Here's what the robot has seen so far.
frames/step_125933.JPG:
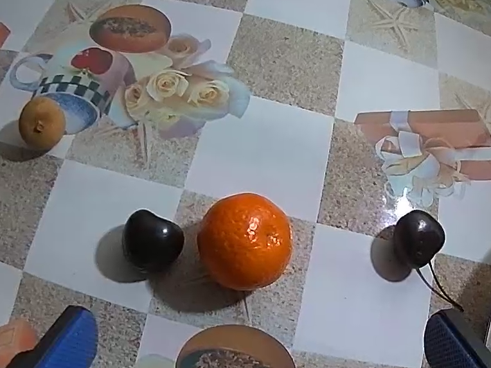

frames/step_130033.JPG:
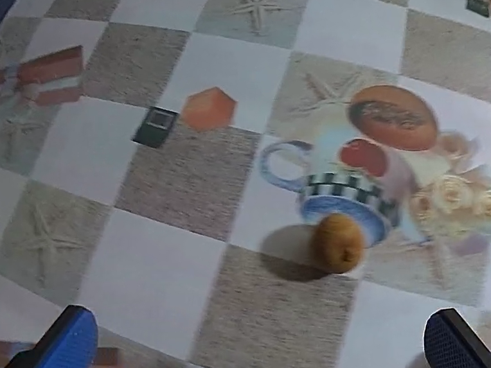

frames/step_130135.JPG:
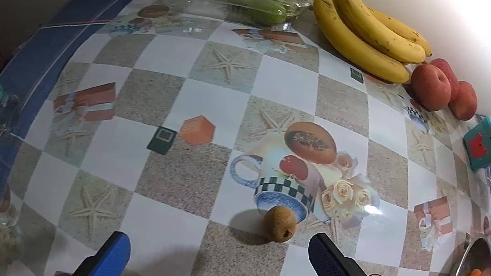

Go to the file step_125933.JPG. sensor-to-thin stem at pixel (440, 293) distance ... 18.2 cm
